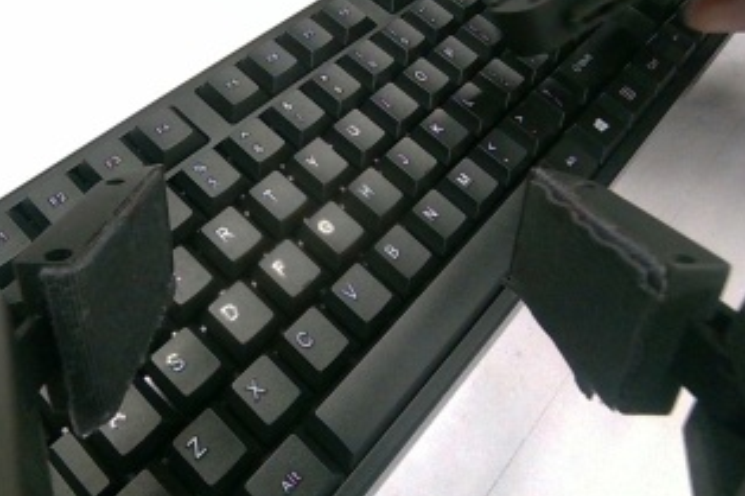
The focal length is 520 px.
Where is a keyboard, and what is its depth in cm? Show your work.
Location: (347, 145)
Endpoints: (182, 87), (404, 440)
Size in pixels = √((404 − 182)² + (440 − 87)²) = 417 px
True size ≈ 13.0 cm
Distance from the camera = focal length × true size / size in pixels = 520 × 13.0 / 417 = 16.2 cm
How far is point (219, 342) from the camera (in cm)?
13.7
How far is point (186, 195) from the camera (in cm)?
15.6
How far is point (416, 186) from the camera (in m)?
0.16
